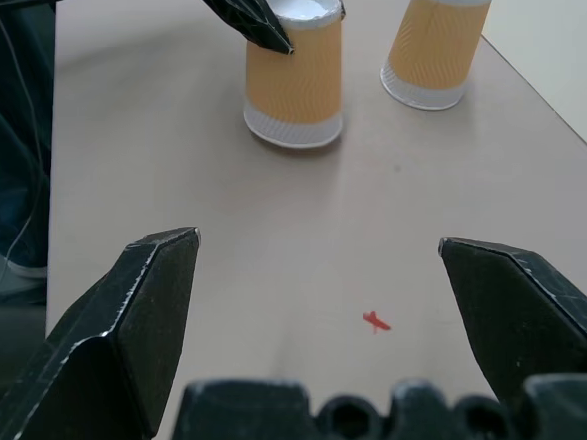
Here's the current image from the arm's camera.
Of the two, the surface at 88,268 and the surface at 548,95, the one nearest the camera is the surface at 88,268.
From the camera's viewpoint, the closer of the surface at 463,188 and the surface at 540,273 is the surface at 540,273.
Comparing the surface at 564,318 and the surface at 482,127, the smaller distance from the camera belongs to the surface at 564,318.
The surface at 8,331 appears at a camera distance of 352 mm.
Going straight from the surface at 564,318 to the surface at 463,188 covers 236 mm.
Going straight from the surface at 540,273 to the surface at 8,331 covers 421 mm.
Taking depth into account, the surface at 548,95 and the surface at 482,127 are 85 mm apart.
